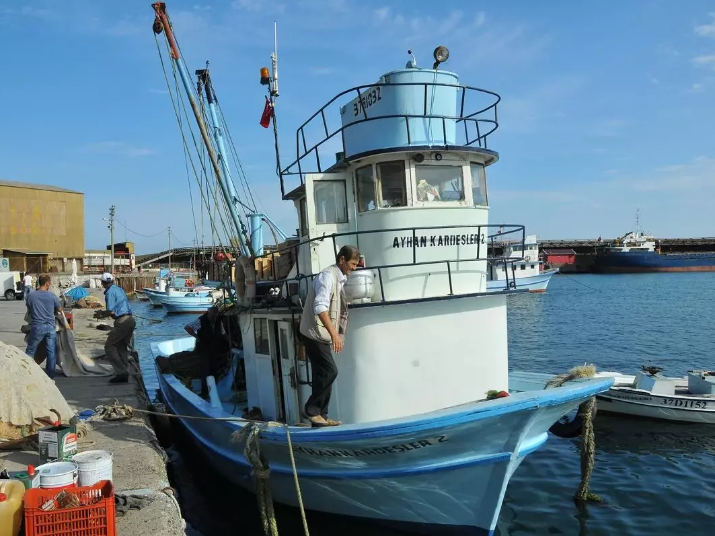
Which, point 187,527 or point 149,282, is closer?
point 187,527

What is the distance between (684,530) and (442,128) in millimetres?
6298

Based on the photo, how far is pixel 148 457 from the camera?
21.6ft

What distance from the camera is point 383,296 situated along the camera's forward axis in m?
6.22

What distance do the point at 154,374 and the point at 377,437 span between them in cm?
1519

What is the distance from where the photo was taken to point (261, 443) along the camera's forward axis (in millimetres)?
6821

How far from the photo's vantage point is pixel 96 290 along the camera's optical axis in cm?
4802

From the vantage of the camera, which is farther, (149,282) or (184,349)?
(149,282)

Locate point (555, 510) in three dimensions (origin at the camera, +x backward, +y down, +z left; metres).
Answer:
(-8.39, 3.48, -2.84)

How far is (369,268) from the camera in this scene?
6206 mm

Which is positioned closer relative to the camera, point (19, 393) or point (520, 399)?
point (520, 399)

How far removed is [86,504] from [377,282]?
3670mm

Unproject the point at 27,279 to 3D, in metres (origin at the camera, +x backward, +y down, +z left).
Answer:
(-30.33, 0.61, 17.61)

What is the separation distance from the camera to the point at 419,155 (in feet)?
22.3

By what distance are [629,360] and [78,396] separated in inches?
690

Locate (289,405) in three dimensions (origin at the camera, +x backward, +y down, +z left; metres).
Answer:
(-7.41, 1.77, 0.88)

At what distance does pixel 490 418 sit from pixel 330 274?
6.92 ft

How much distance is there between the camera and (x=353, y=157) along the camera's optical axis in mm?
6833

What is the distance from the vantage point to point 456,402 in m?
6.76

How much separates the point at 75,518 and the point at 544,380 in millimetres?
6718

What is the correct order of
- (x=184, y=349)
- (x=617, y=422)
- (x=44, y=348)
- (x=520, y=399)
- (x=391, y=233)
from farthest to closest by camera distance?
(x=184, y=349) > (x=617, y=422) > (x=44, y=348) > (x=391, y=233) > (x=520, y=399)

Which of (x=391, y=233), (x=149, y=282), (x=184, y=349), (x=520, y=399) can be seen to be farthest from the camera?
(x=149, y=282)

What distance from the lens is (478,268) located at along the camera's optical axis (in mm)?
7149
